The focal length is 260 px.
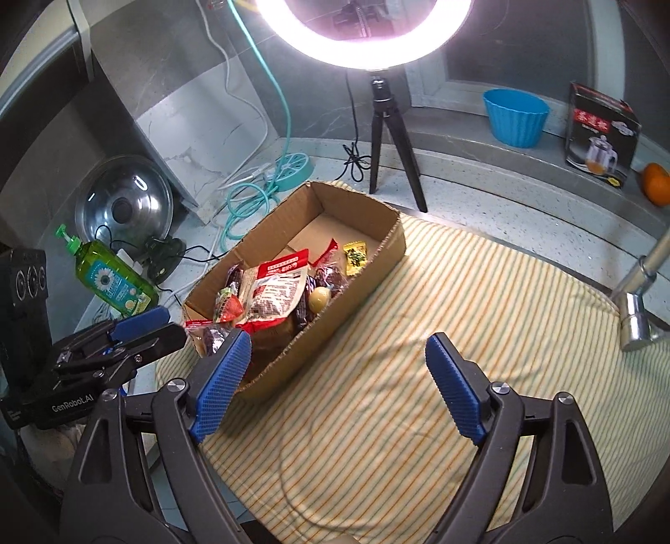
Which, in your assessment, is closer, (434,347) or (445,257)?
(434,347)

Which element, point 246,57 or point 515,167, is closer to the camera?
point 515,167

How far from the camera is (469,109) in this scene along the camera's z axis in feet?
1.246

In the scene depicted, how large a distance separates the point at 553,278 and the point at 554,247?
9.0cm

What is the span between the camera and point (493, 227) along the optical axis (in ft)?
1.084

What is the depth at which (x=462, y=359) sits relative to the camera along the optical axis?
0.088 m

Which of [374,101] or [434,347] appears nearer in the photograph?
[434,347]

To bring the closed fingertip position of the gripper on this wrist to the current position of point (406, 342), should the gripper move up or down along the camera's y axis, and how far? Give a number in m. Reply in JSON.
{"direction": "down", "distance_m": 0.042}

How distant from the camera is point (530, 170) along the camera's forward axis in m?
0.291

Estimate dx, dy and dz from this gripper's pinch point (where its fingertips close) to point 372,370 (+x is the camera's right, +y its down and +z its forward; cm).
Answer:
(3.4, 7.0, 11.3)

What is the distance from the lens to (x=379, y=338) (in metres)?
0.259

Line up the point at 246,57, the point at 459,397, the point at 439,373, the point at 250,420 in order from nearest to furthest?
the point at 459,397
the point at 439,373
the point at 250,420
the point at 246,57

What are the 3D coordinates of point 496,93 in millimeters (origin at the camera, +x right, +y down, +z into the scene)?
(265, -285, 297)

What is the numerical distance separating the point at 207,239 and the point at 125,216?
262 millimetres

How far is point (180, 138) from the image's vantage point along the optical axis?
0.453 meters

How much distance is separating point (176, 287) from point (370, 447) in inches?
19.13

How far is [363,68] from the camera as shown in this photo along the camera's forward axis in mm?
252

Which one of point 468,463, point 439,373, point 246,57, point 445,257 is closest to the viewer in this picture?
point 439,373

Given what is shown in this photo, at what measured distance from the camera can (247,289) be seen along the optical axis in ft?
0.973

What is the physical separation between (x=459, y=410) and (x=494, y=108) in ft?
1.266

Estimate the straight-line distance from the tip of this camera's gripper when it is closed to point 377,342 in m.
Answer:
0.140

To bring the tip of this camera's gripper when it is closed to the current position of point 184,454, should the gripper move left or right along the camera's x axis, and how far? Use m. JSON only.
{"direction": "left", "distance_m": 0.040}

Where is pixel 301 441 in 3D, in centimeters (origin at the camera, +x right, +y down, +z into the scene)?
(-3.6, 18.2, 21.7)

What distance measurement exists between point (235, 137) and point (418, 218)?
0.497 meters

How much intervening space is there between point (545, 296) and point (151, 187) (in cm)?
84.8

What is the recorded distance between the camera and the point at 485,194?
371 mm

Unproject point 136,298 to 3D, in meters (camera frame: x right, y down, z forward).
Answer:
(-0.419, 0.070, 0.415)
